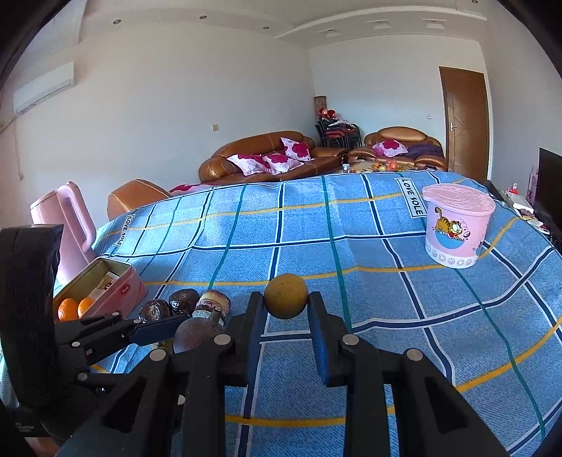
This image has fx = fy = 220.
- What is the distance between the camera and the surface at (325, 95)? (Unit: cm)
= 360.2
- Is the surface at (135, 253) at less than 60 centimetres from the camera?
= Yes.
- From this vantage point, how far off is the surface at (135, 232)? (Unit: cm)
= 40.3
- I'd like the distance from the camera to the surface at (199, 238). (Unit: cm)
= 34.7
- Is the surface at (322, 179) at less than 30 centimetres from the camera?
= No.
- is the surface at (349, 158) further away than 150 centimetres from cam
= Yes.
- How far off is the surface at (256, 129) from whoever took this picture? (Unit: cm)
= 291.2
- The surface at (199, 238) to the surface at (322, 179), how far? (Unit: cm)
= 24.4
